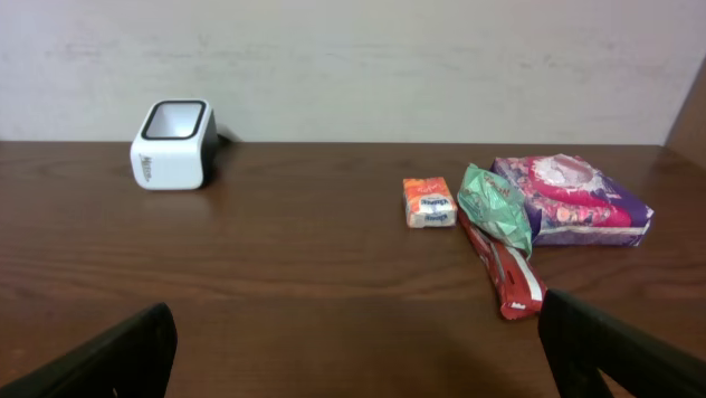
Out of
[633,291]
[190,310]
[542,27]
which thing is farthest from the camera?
[542,27]

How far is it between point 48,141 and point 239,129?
0.332 metres

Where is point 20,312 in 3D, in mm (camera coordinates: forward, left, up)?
(303, 283, -97)

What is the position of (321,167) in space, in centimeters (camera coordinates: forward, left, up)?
(54.2, 4.7, 4.8)

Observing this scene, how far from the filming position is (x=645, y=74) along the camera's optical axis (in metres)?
0.561

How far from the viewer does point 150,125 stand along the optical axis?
471 millimetres

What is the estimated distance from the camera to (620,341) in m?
0.069

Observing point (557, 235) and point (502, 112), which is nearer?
point (557, 235)

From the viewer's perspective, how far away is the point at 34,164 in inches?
21.05

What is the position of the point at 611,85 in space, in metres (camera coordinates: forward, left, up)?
(0.568, -0.407, 0.178)

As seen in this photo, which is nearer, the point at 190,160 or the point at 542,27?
the point at 190,160

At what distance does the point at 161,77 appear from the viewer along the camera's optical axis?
556 mm

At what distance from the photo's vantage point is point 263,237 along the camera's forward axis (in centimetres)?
39.7

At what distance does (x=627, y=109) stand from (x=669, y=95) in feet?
0.203

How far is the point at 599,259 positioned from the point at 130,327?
424mm

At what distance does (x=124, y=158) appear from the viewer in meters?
0.558

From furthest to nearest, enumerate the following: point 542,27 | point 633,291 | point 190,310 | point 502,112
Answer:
point 502,112 → point 542,27 → point 633,291 → point 190,310

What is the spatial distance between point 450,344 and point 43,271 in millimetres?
385

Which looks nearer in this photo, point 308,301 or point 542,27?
point 308,301

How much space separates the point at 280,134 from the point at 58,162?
0.339 meters

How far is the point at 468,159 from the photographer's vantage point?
0.572m

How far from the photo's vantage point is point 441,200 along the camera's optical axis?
1.317 feet

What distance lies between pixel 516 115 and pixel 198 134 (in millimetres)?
487
